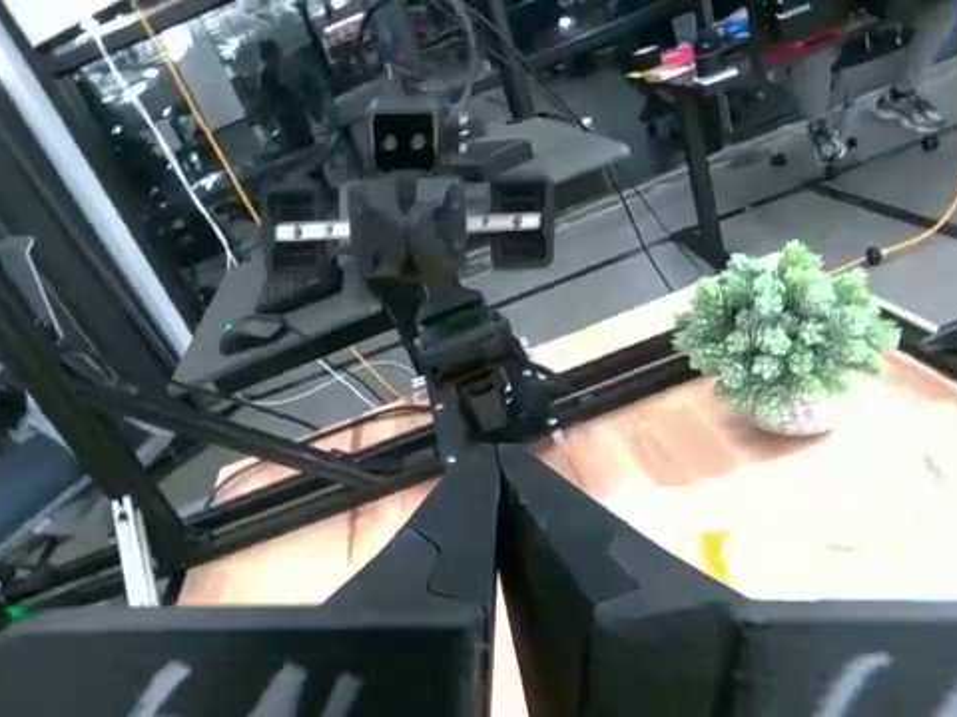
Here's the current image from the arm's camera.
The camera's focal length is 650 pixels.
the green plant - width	135 millimeters
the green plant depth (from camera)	464 millimeters
